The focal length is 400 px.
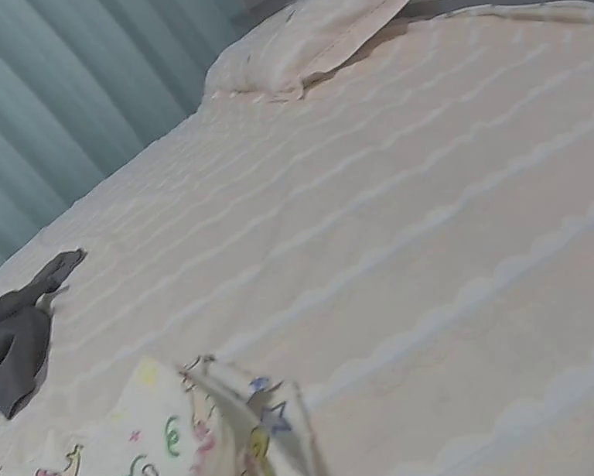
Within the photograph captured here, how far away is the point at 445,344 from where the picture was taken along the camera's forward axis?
0.716 feet

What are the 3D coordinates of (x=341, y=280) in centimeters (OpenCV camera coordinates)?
(3.2, 2.9, 29.7)

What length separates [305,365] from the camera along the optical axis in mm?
243

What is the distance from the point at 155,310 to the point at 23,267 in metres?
0.761

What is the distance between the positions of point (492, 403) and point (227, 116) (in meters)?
0.837

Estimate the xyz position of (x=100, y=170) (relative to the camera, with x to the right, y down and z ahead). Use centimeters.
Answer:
(-74.5, -30.0, 150.0)

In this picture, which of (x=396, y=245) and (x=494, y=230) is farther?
(x=396, y=245)

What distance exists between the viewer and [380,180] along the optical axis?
0.389 metres

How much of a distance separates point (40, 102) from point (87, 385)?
4.663 feet

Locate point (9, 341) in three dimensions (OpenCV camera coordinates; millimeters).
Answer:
(-327, 106, 372)

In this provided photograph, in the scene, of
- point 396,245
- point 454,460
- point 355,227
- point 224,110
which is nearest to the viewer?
point 454,460

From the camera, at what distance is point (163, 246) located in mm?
495

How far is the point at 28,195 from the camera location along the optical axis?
1.409m

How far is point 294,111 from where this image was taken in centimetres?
68.2

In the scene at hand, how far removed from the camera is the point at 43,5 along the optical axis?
1.237m

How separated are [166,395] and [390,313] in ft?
0.468

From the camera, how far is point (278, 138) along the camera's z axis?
61.0 cm

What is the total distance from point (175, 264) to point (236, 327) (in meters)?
0.166

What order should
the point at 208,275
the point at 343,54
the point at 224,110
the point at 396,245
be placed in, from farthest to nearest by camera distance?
the point at 224,110
the point at 343,54
the point at 208,275
the point at 396,245

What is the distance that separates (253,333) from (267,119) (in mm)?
510

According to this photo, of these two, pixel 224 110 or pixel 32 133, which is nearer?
pixel 224 110

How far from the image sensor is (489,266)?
0.252m

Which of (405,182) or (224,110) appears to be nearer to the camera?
(405,182)
